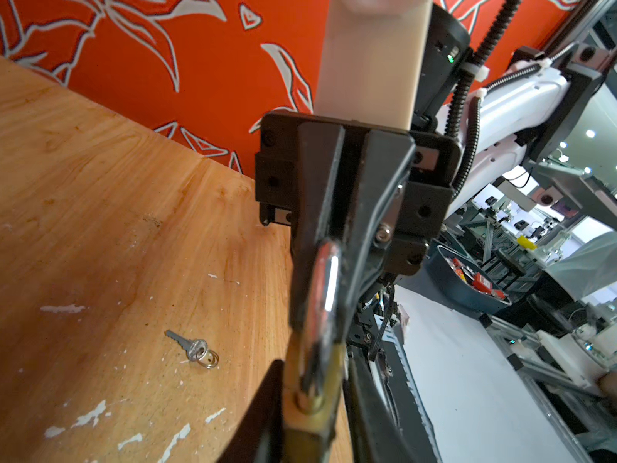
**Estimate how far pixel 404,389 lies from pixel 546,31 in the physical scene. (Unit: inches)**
28.4 inches

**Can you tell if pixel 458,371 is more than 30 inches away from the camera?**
no

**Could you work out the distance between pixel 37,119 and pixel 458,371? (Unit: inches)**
30.4 inches

